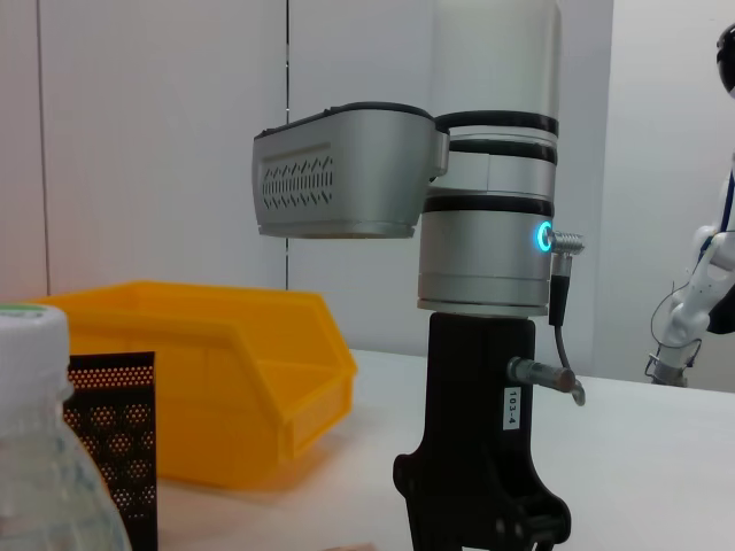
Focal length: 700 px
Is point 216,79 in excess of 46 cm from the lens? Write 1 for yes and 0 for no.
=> 1
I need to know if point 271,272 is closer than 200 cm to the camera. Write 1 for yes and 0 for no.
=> 1
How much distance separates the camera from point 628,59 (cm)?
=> Roughly 219 cm.
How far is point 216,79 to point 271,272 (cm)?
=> Estimated: 26 cm.
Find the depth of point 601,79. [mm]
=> Its depth is about 814 mm.
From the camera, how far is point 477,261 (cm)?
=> 30 cm, roughly.
